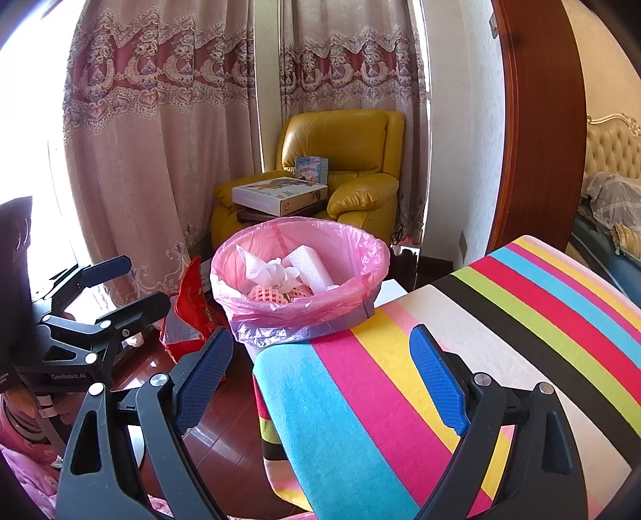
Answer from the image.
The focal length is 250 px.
<question>Need depth of the red bag at (x=192, y=312) from the camera.</question>
<answer>approximately 759 mm</answer>
<question>Along the viewing direction, how far away is the striped cloth at (x=461, y=340)?</question>
<answer>approximately 218 mm</answer>
<question>quick q: point (x=461, y=445) under 20 mm from the cam? (Y/N)</question>
<answer>N</answer>
<question>Please report the distance between the lens and point (x=484, y=123).</question>
<answer>approximately 750 mm</answer>
<question>Tell me the distance from the viewpoint to point (x=198, y=211).</question>
<answer>approximately 1247 mm</answer>
<question>From where this photo was taken, how far away is point (x=224, y=69)?</question>
<answer>approximately 1027 mm</answer>
